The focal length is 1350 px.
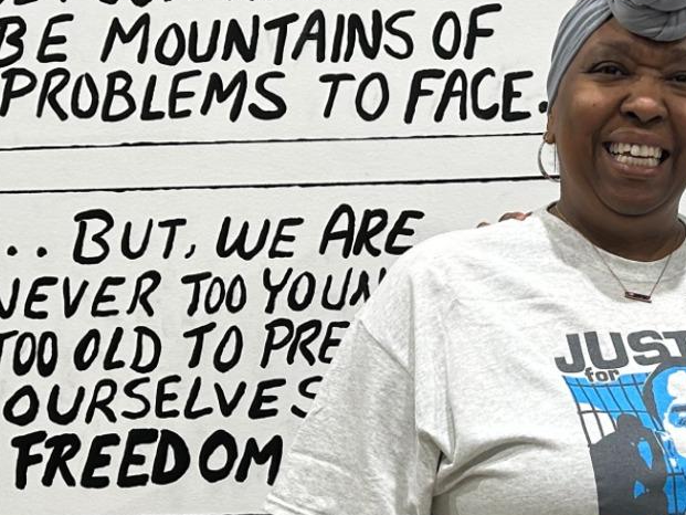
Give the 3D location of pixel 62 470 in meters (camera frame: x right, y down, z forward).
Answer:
(-0.38, 0.29, 1.92)

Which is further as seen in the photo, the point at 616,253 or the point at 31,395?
the point at 31,395

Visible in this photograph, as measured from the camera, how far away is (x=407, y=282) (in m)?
1.28

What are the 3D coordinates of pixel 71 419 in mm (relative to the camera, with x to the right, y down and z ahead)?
(-368, 219, 1919)

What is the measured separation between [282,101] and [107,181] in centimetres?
26

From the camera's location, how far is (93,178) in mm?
1892

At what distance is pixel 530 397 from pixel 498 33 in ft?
2.44

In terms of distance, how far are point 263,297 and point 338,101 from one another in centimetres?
29

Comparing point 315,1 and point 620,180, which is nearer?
point 620,180

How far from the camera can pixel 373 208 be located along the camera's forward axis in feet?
6.07

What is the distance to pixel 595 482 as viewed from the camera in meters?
1.17

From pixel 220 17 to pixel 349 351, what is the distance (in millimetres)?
727

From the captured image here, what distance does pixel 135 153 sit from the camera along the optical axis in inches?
74.2

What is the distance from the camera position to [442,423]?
48.2 inches

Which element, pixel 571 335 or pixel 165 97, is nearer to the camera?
pixel 571 335

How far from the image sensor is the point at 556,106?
132cm

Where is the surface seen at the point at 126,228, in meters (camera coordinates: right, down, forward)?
(-0.29, -0.04, 1.89)

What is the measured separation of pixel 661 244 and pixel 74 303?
895 millimetres

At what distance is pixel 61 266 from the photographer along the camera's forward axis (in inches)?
75.0

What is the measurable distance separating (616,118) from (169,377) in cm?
86

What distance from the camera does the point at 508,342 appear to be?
124 cm
